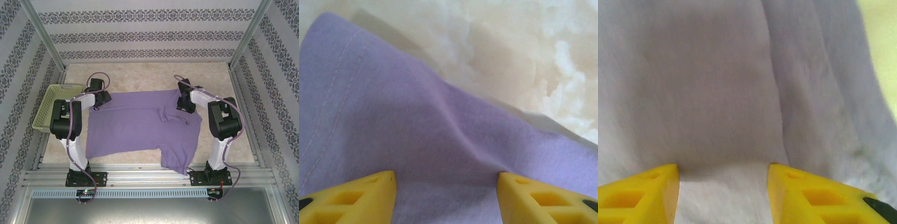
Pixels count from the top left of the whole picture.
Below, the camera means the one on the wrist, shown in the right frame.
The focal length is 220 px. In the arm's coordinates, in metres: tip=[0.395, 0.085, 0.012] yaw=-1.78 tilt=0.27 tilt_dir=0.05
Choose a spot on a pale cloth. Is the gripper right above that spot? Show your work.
Pale cloth: at (682, 66)
Going straight down, the gripper lands at: (724, 168)
Error right in the picture: about -0.017 m
Error up in the picture: about 0.045 m
Picture right, in the arm's axes = (cos(yaw), sin(yaw)) = (cos(-1.78), sin(-1.78)) = (-0.208, -0.978)
Picture up, in the arm's axes = (-sin(yaw), cos(yaw)) = (0.978, -0.208)
Move = error right * picture right + error up * picture up = -0.017 * (-0.208, -0.978) + 0.045 * (0.978, -0.208) = (0.048, 0.007) m
Target = tip + move = (0.395, 0.085) + (0.048, 0.007) = (0.443, 0.092) m
Distance to move = sqrt(0.048^2 + 0.007^2) = 0.049 m
Lined up (within 0.02 m)? 0.049 >= 0.02, so no
